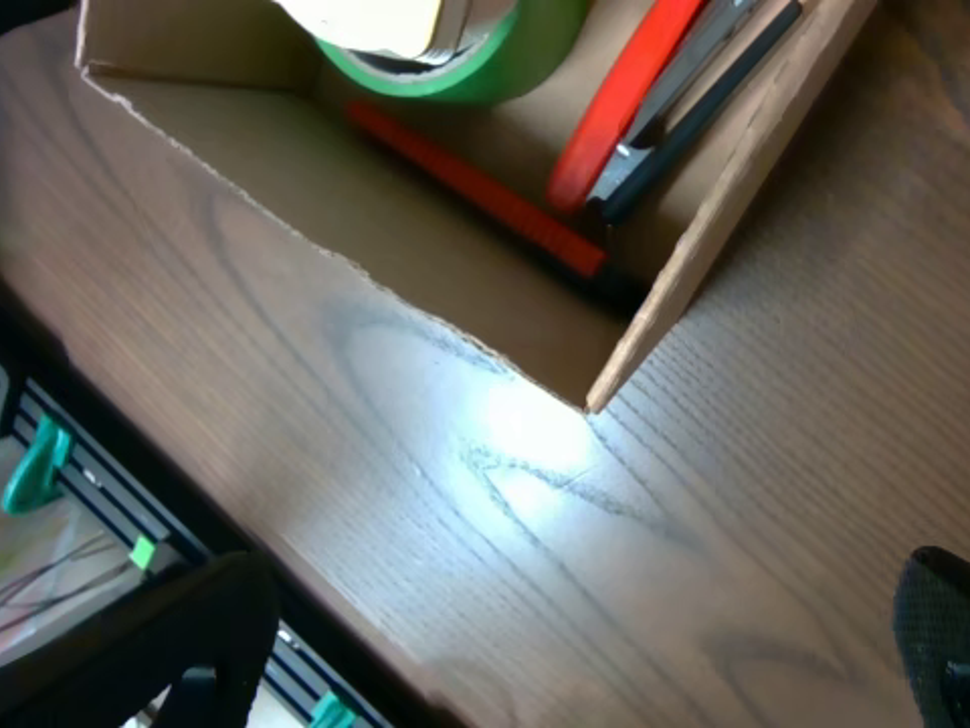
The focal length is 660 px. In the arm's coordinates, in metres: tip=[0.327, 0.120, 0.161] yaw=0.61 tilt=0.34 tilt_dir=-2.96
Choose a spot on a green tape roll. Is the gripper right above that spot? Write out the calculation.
Green tape roll: at (508, 63)
Where the gripper would land: (722, 331)
Offset right in the picture: about -0.070 m
Offset up in the picture: about 0.093 m
Picture right, in the arm's axes = (cos(yaw), sin(yaw)) = (cos(0.61), sin(0.61)) = (0.820, 0.573)
Picture up, in the arm's axes = (-sin(yaw), cos(yaw)) = (-0.573, 0.820)
Move = offset right * picture right + offset up * picture up = -0.070 * (0.820, 0.573) + 0.093 * (-0.573, 0.820) = (-0.111, 0.036) m
New position = tip + move = (0.327, 0.120) + (-0.111, 0.036) = (0.216, 0.156) m
Length of the move = sqrt((-0.111)^2 + 0.036^2) = 0.117 m
Lined up (within 0.02 m)? 0.117 >= 0.02, so no
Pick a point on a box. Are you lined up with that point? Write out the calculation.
Box: at (211, 67)
Where the gripper would land: (722, 331)
Offset right in the picture: about -0.180 m
Offset up in the picture: about 0.094 m
Picture right, in the arm's axes = (cos(yaw), sin(yaw)) = (cos(0.61), sin(0.61)) = (0.820, 0.573)
Picture up, in the arm's axes = (-sin(yaw), cos(yaw)) = (-0.573, 0.820)
Move = offset right * picture right + offset up * picture up = -0.180 * (0.820, 0.573) + 0.094 * (-0.573, 0.820) = (-0.201, -0.026) m
New position = tip + move = (0.327, 0.120) + (-0.201, -0.026) = (0.126, 0.094) m
Length of the move = sqrt((-0.201)^2 + (-0.026)^2) = 0.203 m
Lined up (within 0.02 m)? 0.203 >= 0.02, so no
